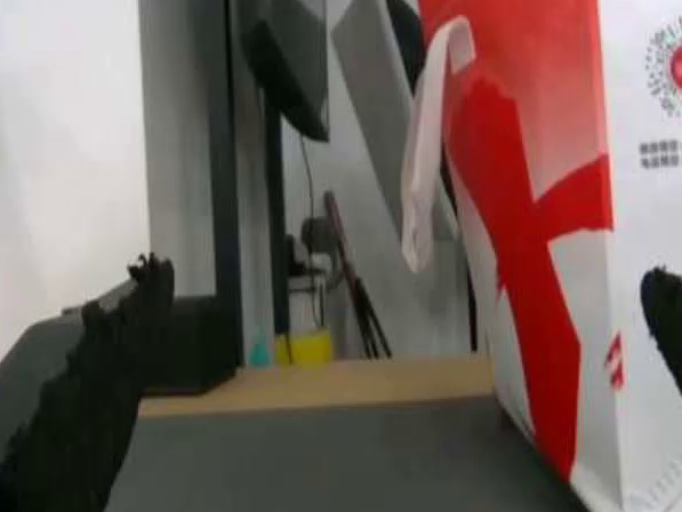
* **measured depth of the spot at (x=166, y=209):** 0.954m.
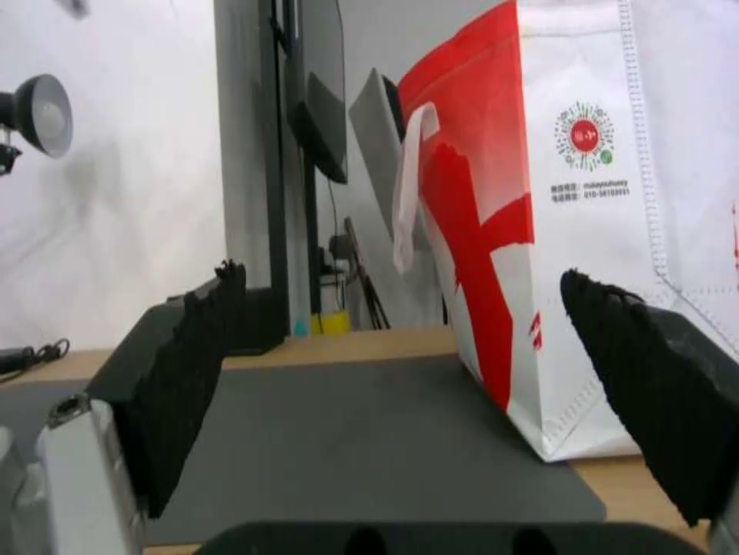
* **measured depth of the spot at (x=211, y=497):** 0.292m.
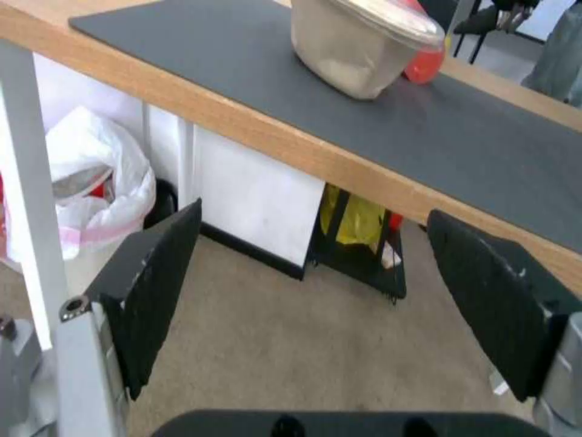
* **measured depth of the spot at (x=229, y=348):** 0.996m.
